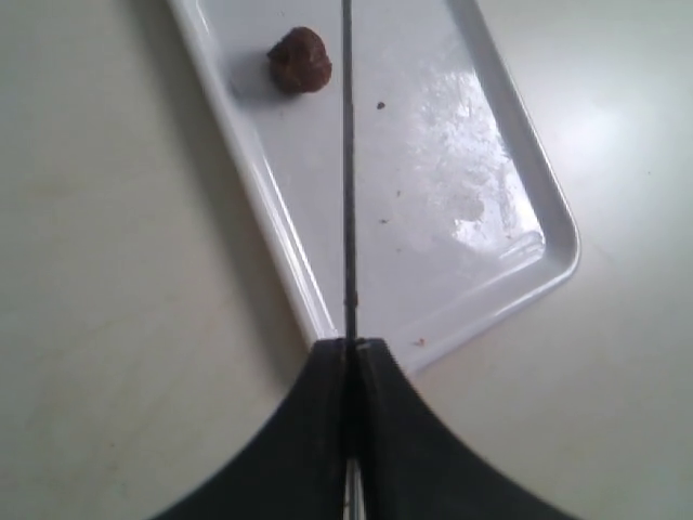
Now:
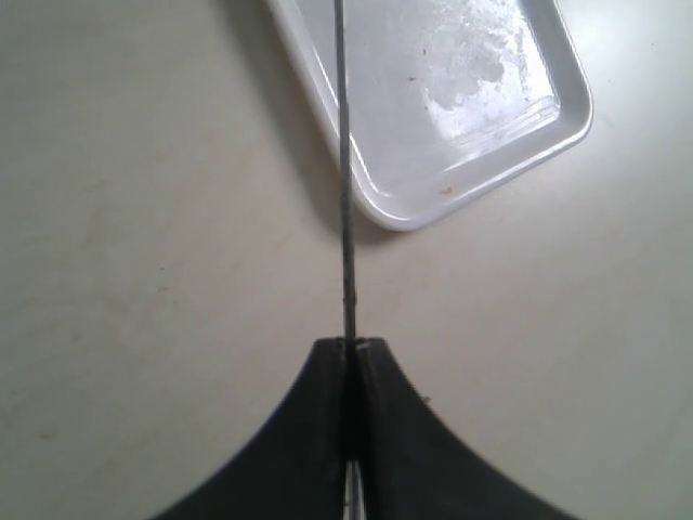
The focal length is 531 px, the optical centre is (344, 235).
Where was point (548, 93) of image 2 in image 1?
[532, 229]
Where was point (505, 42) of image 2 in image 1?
[485, 179]
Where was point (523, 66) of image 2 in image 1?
[505, 203]
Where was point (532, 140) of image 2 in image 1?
[515, 280]
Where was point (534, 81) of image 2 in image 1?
[517, 217]
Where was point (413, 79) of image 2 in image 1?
[385, 221]
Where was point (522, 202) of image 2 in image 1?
[506, 347]
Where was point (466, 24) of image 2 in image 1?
[443, 163]
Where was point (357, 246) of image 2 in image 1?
hidden
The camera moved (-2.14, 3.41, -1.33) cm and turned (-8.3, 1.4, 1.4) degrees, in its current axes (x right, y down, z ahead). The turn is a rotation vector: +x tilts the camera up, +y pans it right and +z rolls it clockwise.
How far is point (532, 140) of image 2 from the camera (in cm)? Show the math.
Same point in image 1: (515, 280)
Lens distortion: small
Corrected for the turn = (515, 280) rotated by (8.3, -1.4, -1.4) degrees = (501, 199)
Shift in y = 199 - 140 = 59 px
Pixels from centre = 199 - 235 = -36 px
Depth = (focal length × move down - pixels from centre × move ahead) / shift = (531 × 3.41 - (-36) × (-1.33)) / 59 = (1810.71 - 47.88) / 59 = 1762.83 / 59 = 29.9 cm
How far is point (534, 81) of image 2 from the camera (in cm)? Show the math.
Same point in image 1: (517, 217)
Lens distortion: small
Corrected for the turn = (517, 217) rotated by (8.3, -1.4, -1.4) degrees = (504, 135)
Shift in y = 135 - 81 = 54 px
Pixels from centre = 135 - 235 = -100 px
Depth = (focal length × move down - pixels from centre × move ahead) / shift = (531 × 3.41 - (-100) × (-1.33)) / 54 = (1810.71 - 133) / 54 = 1677.71 / 54 = 31.1 cm
